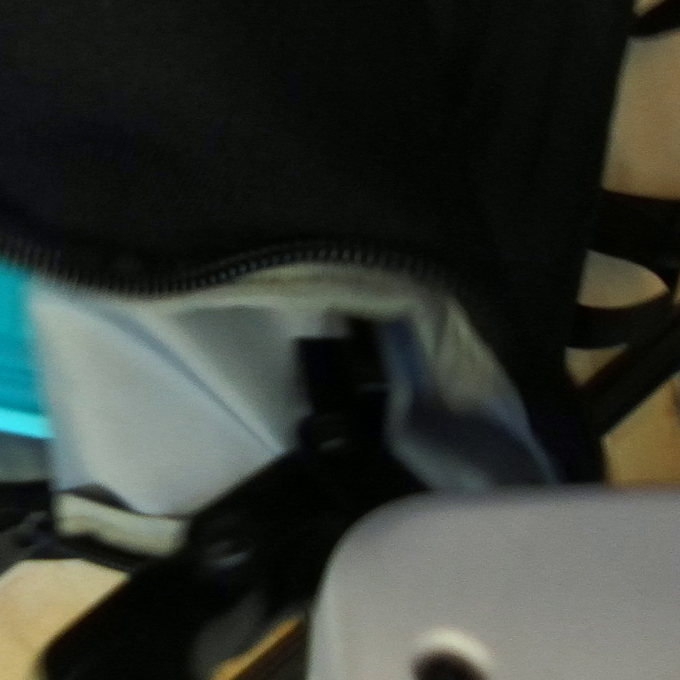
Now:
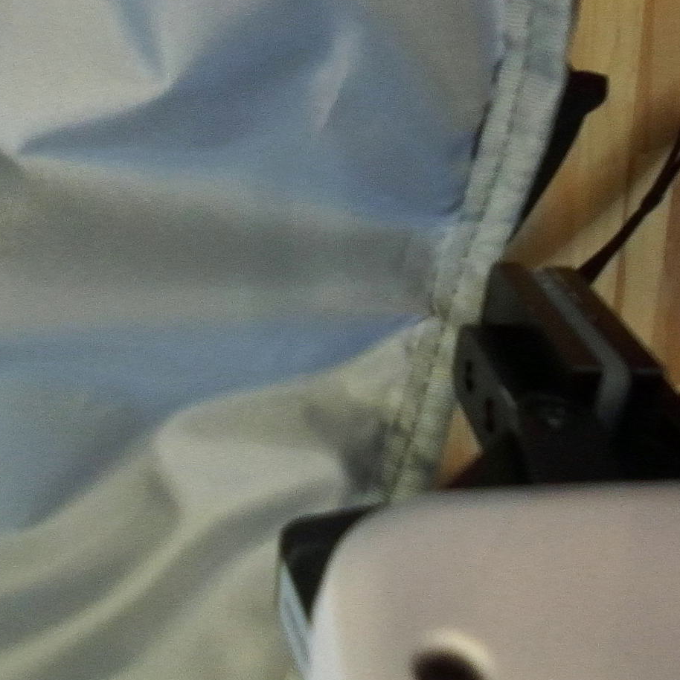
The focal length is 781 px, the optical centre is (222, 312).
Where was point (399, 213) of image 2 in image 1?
out of view
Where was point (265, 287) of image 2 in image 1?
out of view
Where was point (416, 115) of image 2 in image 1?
out of view
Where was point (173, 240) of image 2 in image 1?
out of view
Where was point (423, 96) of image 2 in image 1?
out of view
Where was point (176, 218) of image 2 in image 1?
out of view
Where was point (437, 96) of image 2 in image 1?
out of view
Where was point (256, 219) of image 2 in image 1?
out of view
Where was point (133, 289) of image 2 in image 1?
out of view
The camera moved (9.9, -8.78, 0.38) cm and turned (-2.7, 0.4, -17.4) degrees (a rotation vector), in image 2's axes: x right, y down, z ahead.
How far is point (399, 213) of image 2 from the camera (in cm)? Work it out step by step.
Match in image 1: out of view, so can't triangulate
Estimated depth: about 14.3 cm
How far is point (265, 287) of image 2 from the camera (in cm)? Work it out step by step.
Match in image 1: out of view, so can't triangulate
Estimated depth: about 14.7 cm
